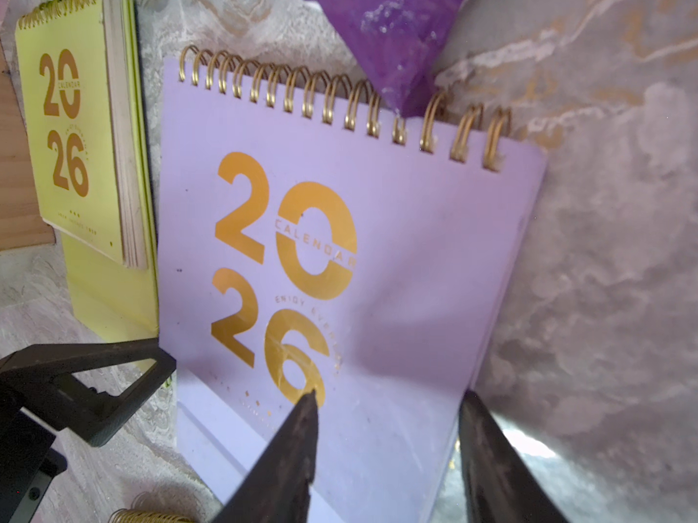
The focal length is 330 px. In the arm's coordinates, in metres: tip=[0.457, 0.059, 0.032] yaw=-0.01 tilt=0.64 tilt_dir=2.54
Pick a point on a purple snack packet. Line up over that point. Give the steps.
Purple snack packet: at (391, 13)
Spot straight below the gripper: (396, 399)
Offset right in the image ≈ 0.006 m
Offset up in the image ≈ 0.096 m
Image right, in the arm's axes = (cos(yaw), sin(yaw)) = (cos(-0.01), sin(-0.01)) = (1.000, -0.010)
Image up, in the arm's axes = (-sin(yaw), cos(yaw)) = (0.010, 1.000)
Move = offset right * image right + offset up * image up = 0.006 * (1.000, -0.010) + 0.096 * (0.010, 1.000) = (0.007, 0.096) m
Goal = tip + move = (0.457, 0.059) + (0.007, 0.096) = (0.464, 0.155) m
Length of the move = sqrt(0.007^2 + 0.096^2) = 0.096 m
Lined up to begin with (within 0.02 m)? 0.096 >= 0.02, so no
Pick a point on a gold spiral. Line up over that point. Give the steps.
Gold spiral: at (274, 76)
Spot straight below the gripper: (396, 399)
Offset right in the image ≈ -0.048 m
Offset up in the image ≈ 0.095 m
Image right, in the arm's axes = (cos(yaw), sin(yaw)) = (cos(-0.01), sin(-0.01)) = (1.000, -0.010)
Image up, in the arm's axes = (-sin(yaw), cos(yaw)) = (0.010, 1.000)
Move = offset right * image right + offset up * image up = -0.048 * (1.000, -0.010) + 0.095 * (0.010, 1.000) = (-0.047, 0.095) m
Goal = tip + move = (0.457, 0.059) + (-0.047, 0.095) = (0.410, 0.154) m
Length of the move = sqrt((-0.047)^2 + 0.095^2) = 0.106 m
Lined up to begin with (within 0.02 m)? 0.106 >= 0.02, so no
